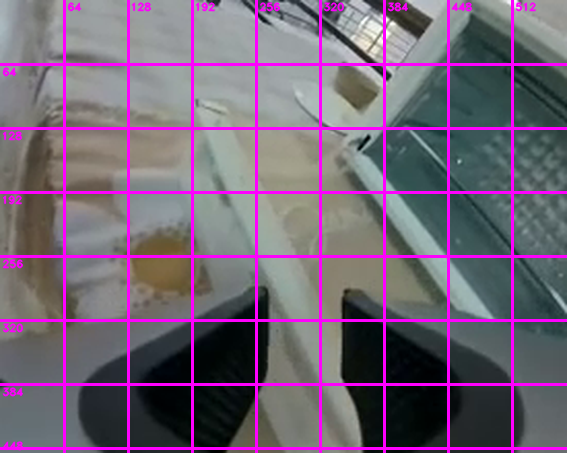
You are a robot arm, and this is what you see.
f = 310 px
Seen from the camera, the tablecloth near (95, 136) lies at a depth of 0.238 m.
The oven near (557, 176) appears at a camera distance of 0.252 m.
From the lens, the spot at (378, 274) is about 0.305 m away.
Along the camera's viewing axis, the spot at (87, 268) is 0.185 m out.
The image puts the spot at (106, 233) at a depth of 0.203 m.
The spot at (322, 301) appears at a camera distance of 0.250 m.
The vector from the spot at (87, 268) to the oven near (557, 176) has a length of 0.415 m.
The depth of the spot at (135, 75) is 0.306 m.
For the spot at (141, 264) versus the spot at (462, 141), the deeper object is the spot at (462, 141).
